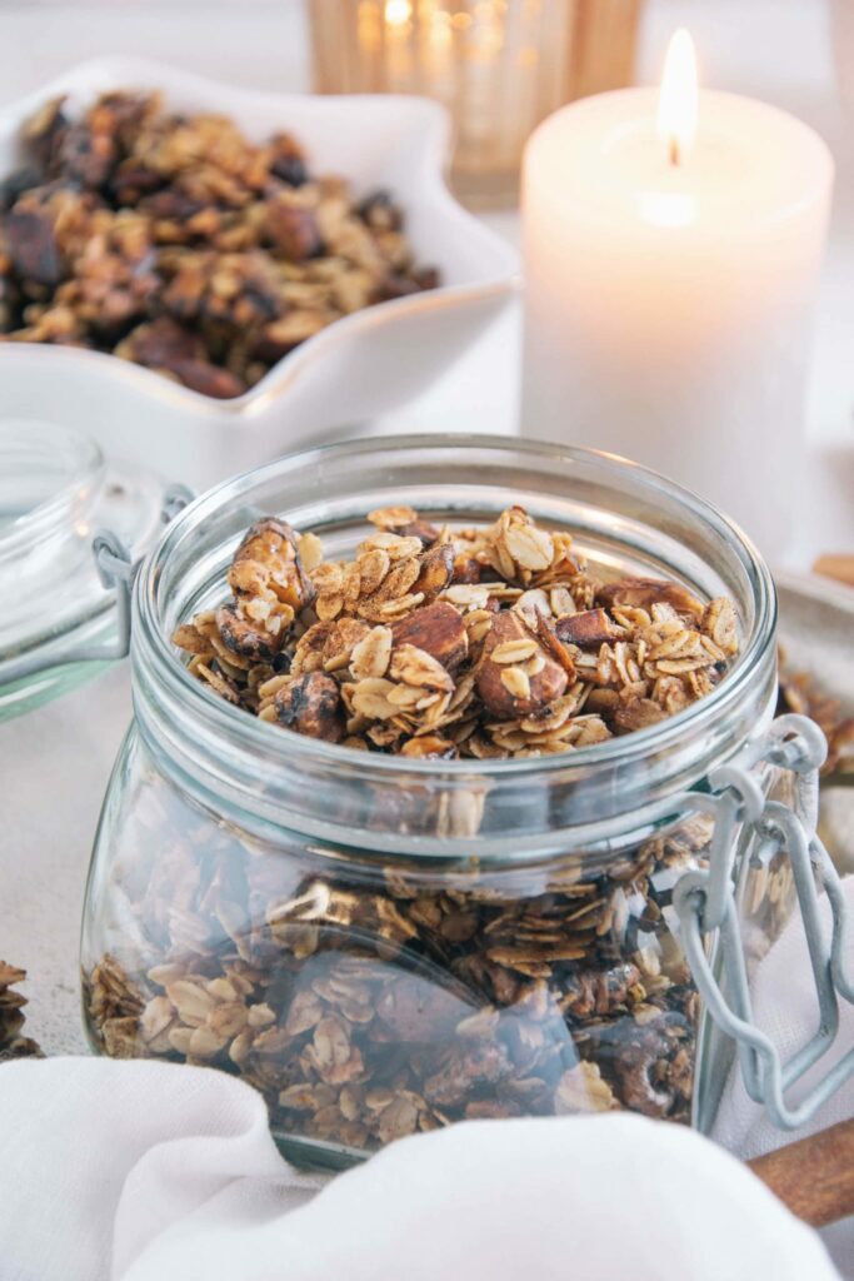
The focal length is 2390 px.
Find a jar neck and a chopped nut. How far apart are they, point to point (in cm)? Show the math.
Jar neck: at (444, 792), depth ≈ 35.0 cm
Chopped nut: at (513, 679), depth ≈ 36.3 cm
Gap in the image plane ≈ 1.9 cm
Depth gap = 36.3 − 35.0 = 1.3 cm
Straight-line distance = √(gap in the image plane² + depth gap²) = √(1.9² + 1.3²) = 2.3 cm
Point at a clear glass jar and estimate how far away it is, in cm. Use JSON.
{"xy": [420, 857], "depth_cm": 35.9}
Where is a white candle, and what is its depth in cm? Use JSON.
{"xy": [677, 287], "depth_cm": 53.1}
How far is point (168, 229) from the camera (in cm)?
64.2
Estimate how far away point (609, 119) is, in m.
0.565
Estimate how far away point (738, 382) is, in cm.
54.2
